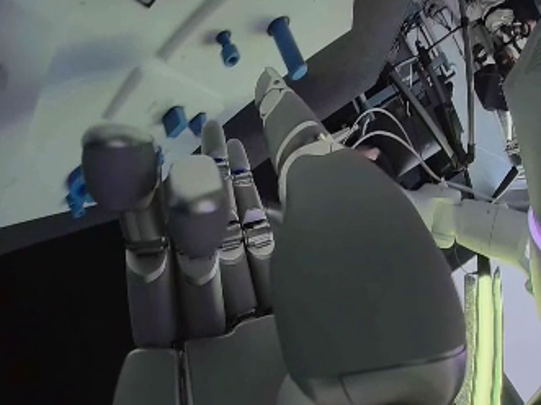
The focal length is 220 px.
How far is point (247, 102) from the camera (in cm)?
28.0
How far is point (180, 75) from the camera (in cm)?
15.8
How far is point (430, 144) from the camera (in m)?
1.322
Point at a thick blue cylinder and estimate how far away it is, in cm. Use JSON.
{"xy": [278, 30], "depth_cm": 16.5}
